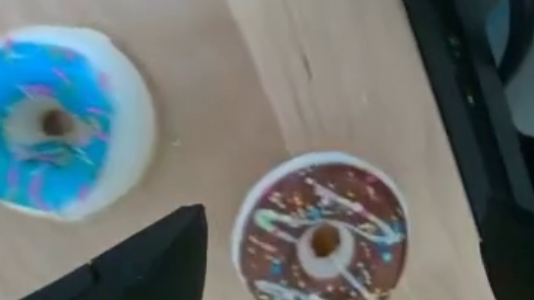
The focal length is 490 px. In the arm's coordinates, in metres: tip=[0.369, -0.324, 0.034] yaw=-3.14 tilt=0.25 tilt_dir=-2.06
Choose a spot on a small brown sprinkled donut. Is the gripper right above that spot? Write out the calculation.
Small brown sprinkled donut: at (322, 246)
Going straight down, the gripper lands at: (328, 196)
Offset right in the picture: about -0.002 m
Offset up in the picture: about -0.014 m
Picture right, in the arm's axes = (cos(yaw), sin(yaw)) = (cos(-3.14), sin(-3.14)) = (-1.000, -0.002)
Picture up, in the arm's axes = (-sin(yaw), cos(yaw)) = (0.002, -1.000)
Move = offset right * picture right + offset up * picture up = -0.002 * (-1.000, -0.002) + (-0.014) * (0.002, -1.000) = (0.002, 0.014) m
Target = tip + move = (0.369, -0.324) + (0.002, 0.014) = (0.371, -0.310) m
Distance to move = sqrt(0.002^2 + 0.014^2) = 0.014 m
Lined up (within 0.02 m)? 0.014 < 0.02, so yes
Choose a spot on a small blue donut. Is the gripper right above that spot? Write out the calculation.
Small blue donut: at (36, 124)
Going straight down, the gripper lands at: (328, 196)
Offset right in the picture: about -0.073 m
Offset up in the picture: about 0.018 m
Picture right, in the arm's axes = (cos(yaw), sin(yaw)) = (cos(-3.14), sin(-3.14)) = (-1.000, -0.002)
Picture up, in the arm's axes = (-sin(yaw), cos(yaw)) = (0.002, -1.000)
Move = offset right * picture right + offset up * picture up = -0.073 * (-1.000, -0.002) + 0.018 * (0.002, -1.000) = (0.073, -0.018) m
Target = tip + move = (0.369, -0.324) + (0.073, -0.018) = (0.442, -0.342) m
Distance to move = sqrt(0.073^2 + (-0.018)^2) = 0.075 m
Lined up (within 0.02 m)? 0.075 >= 0.02, so no
